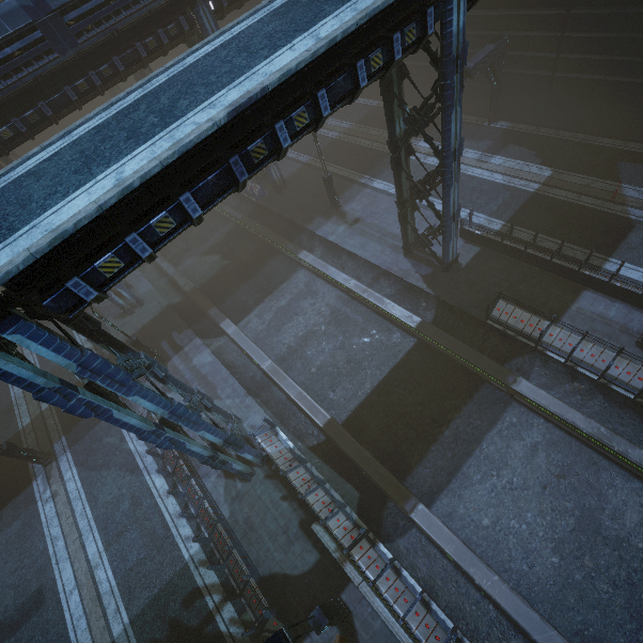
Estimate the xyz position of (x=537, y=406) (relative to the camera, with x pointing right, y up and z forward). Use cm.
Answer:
(895, -352, 1386)

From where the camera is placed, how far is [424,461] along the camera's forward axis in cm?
1414

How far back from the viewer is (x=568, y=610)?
1052 centimetres

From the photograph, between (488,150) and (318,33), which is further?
(488,150)

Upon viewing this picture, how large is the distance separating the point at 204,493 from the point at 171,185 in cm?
1284

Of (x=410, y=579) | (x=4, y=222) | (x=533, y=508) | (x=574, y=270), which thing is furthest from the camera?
(x=574, y=270)

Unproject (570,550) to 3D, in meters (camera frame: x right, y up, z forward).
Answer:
(8.49, -7.80, 11.27)

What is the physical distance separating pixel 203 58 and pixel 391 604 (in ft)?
53.9

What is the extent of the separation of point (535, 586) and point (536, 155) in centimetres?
2216

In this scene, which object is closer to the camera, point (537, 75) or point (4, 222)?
point (4, 222)

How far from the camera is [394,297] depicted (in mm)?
19049

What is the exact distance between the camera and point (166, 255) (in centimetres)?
2841

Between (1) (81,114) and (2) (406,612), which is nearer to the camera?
(2) (406,612)

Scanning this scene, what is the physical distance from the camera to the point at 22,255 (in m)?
5.47

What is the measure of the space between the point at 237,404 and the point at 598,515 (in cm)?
1516

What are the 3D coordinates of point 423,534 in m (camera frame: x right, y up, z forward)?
(3.88, -8.10, 12.73)

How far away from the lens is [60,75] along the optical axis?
15758 mm

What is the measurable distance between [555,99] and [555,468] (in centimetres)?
2122

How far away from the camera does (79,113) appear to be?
185 ft

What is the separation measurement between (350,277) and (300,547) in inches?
536

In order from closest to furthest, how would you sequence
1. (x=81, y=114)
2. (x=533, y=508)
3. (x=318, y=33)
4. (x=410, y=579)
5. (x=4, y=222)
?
(x=4, y=222), (x=318, y=33), (x=410, y=579), (x=533, y=508), (x=81, y=114)

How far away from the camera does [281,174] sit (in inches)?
1019

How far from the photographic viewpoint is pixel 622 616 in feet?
33.1
